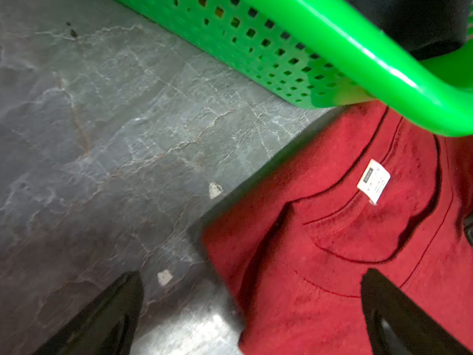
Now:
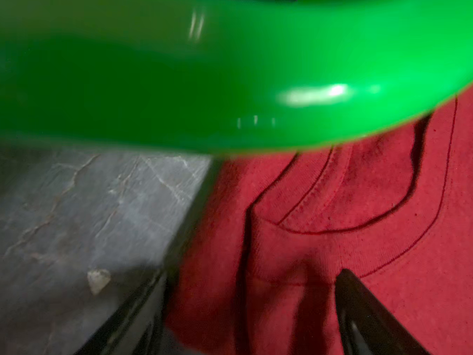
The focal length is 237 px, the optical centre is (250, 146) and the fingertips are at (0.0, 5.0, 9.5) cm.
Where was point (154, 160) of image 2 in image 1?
[261, 129]
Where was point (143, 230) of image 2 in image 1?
[246, 170]
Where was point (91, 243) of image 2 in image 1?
[216, 166]
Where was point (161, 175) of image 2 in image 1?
[263, 139]
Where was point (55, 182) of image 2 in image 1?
[204, 119]
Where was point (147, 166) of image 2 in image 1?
[256, 131]
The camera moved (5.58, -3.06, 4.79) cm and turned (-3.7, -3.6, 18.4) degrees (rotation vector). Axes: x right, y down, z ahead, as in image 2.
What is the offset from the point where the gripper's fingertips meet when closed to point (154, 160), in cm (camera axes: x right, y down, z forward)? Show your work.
In image 1: (261, 129)
Lens distortion: small
With the camera's turn undone = (261, 129) rotated by (3.7, 3.6, -18.4) degrees = (267, 109)
Shift in x = 267 - 154 = 113 px
Pixels from centre = 267 - 250 = 17 px
Depth = (focal length · move right - pixels from centre · move ahead) / shift = (237 · 5.58 - 17 · 4.79) / 113 = (1322.46 - 81.43) / 113 = 1241.03 / 113 = 11.0 cm
Right of the camera = (x - centre x) · depth / focal length = (154 - 250) · 11.0 / 237 = -4.5 cm
Down from the camera = (y - centre y) · depth / focal length = (160 - 146) · 11.0 / 237 = 0.6 cm
Offset = (right, down, depth) - fingertips = (-4.5, 0.6, 11.0) - (0.0, 5.0, 9.5) = (-4.5, -4.4, 1.5) cm
Is that point where the fingertips would close? no
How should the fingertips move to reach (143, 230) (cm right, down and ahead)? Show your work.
In image 1: (246, 170)
Lens distortion: small
With the camera's turn undone = (246, 170) rotated by (3.7, 3.6, -18.4) degrees = (266, 153)
Shift in x = 266 - 143 = 123 px
Pixels from centre = 266 - 250 = 16 px
Depth = (focal length · move right - pixels from centre · move ahead) / shift = (237 · 5.58 - 16 · 4.79) / 123 = (1322.46 - 76.64) / 123 = 1245.82 / 123 = 10.1 cm
Right of the camera ≈ -4.6 cm
Down from the camera ≈ 3.4 cm
Offset = (right, down, depth) - fingertips = (-4.6, 3.4, 10.1) - (0.0, 5.0, 9.5) = (-4.6, -1.6, 0.6) cm
Is that point where the fingertips would close? maybe
